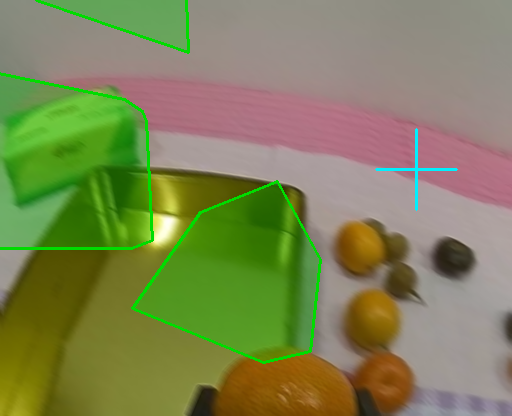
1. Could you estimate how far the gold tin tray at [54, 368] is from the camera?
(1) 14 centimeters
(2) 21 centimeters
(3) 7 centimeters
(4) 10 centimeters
(2) 21 centimeters
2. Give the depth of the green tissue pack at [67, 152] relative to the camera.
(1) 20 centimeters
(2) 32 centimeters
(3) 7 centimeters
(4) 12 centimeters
(2) 32 centimeters
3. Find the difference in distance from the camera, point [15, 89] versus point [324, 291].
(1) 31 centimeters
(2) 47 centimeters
(1) 31 centimeters
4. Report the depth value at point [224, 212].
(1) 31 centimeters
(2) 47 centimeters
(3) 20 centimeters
(1) 31 centimeters
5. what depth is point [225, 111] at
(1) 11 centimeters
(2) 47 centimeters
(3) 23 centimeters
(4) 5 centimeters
(2) 47 centimeters
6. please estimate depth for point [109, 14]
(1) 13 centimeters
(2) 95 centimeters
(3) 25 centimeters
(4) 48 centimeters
(4) 48 centimeters
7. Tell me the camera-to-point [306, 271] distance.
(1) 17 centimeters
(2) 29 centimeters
(2) 29 centimeters
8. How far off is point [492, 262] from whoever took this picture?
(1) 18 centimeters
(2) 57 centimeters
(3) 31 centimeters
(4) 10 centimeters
(3) 31 centimeters
